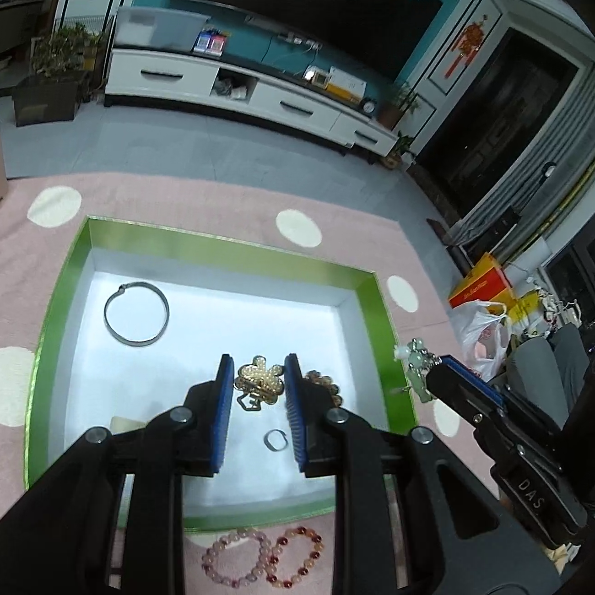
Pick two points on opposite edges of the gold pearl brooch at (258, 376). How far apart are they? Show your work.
Actual size ≈ 2.5 cm
Opposite edges: (258, 355), (260, 410)
Apparent size = √((260 − 258)² + (410 − 355)²) = 55 px
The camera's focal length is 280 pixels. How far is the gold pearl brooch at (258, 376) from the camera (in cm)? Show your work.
Depth = focal length × actual size ÷ apparent size = 280 × 2.5 ÷ 55 = 12.7 cm
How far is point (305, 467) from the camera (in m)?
0.066
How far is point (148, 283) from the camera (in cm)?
24.5
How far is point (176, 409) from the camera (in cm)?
8.0
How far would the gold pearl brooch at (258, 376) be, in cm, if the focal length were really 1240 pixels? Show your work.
Depth = focal length × actual size ÷ apparent size = 1240 × 2.5 ÷ 55 = 56.4 cm
